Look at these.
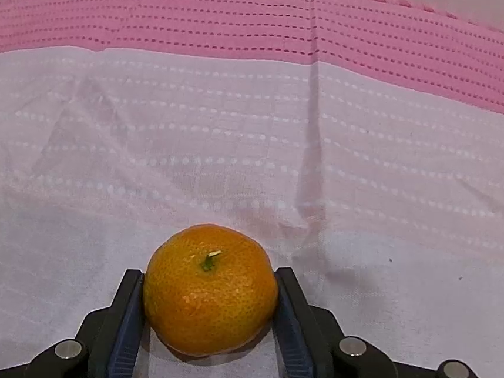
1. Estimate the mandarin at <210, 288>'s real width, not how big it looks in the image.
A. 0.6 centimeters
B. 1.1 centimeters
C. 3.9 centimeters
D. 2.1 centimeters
C.
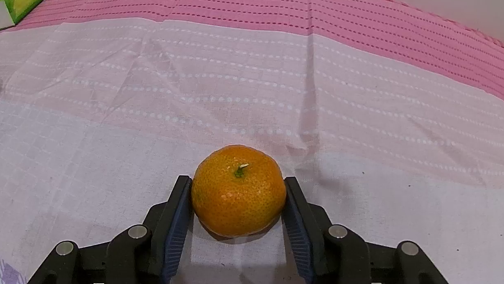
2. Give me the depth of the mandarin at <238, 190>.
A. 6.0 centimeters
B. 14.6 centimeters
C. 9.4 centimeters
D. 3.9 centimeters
C.
